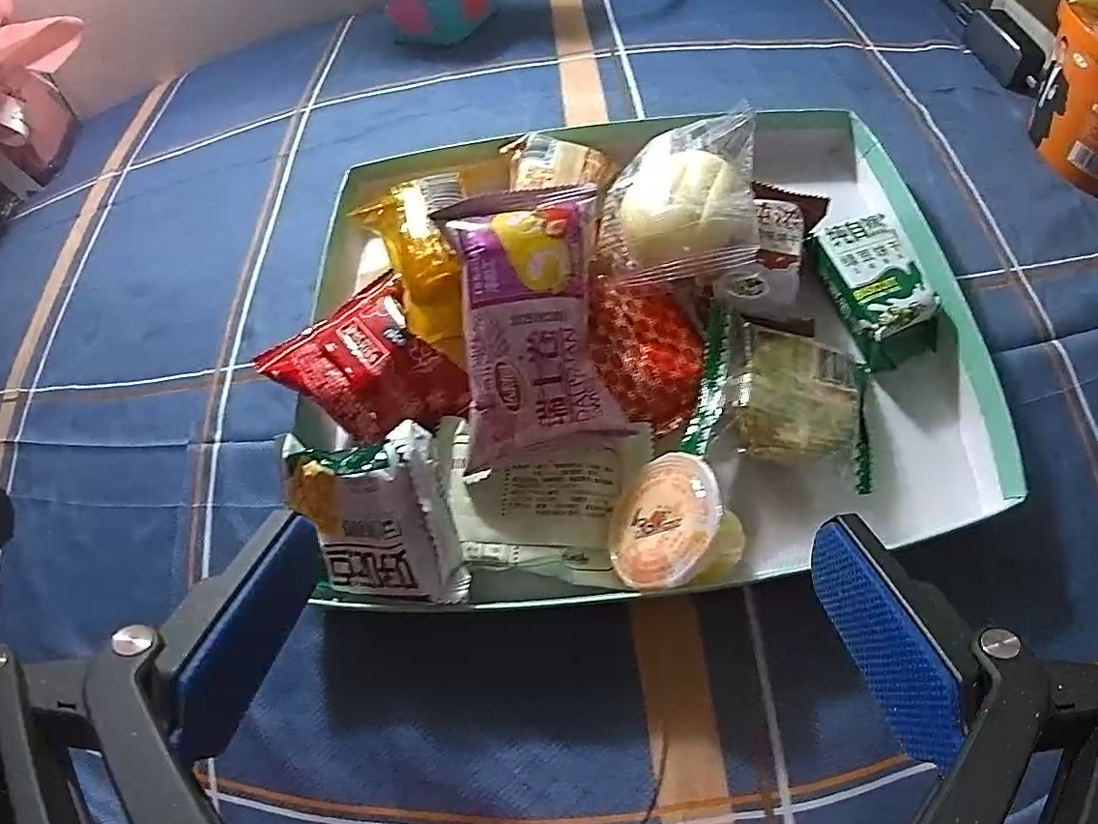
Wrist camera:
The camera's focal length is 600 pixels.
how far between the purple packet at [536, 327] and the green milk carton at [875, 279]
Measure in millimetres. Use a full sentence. As the crow flies, the purple packet at [536, 327] to the green milk carton at [875, 279] is 150 mm.
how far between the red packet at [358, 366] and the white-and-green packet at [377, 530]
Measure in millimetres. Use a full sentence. As the crow flies, the red packet at [358, 366] to the white-and-green packet at [377, 530] is 66 mm.
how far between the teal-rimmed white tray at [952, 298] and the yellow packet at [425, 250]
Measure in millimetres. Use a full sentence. As the crow flies, the teal-rimmed white tray at [952, 298] to the yellow packet at [425, 250] is 235 mm.
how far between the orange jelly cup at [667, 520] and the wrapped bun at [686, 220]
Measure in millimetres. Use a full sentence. As the crow flies, the orange jelly cup at [667, 520] to the wrapped bun at [686, 220] is 113 mm.
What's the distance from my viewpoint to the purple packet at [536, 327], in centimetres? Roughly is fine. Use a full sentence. The purple packet at [536, 327] is at a depth of 20 cm.
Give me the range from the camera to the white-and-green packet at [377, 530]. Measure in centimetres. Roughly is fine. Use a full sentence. The white-and-green packet at [377, 530] appears at a camera distance of 18 cm.
